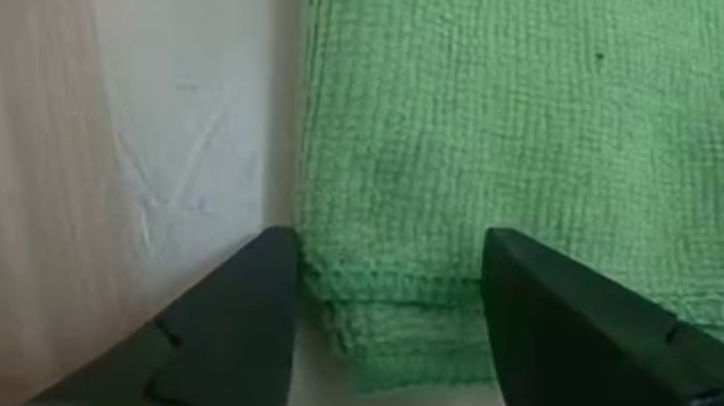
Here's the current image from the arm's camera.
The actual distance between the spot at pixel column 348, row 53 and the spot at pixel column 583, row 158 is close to 4.4 cm.
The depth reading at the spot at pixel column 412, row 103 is 11.2 cm.
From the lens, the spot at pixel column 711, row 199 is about 13.6 cm away.
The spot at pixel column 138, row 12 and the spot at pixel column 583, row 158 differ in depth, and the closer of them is the spot at pixel column 138, row 12.
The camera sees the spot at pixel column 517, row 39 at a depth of 12.5 cm.
